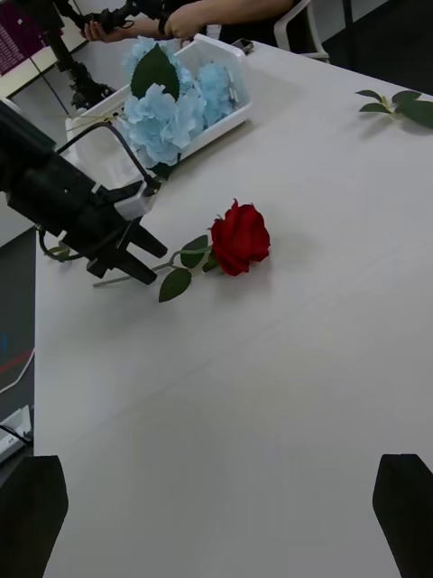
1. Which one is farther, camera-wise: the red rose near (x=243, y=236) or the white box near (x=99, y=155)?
white box
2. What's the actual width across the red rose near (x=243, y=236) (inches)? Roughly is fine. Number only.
3
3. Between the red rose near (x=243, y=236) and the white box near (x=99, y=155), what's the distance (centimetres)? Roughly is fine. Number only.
58
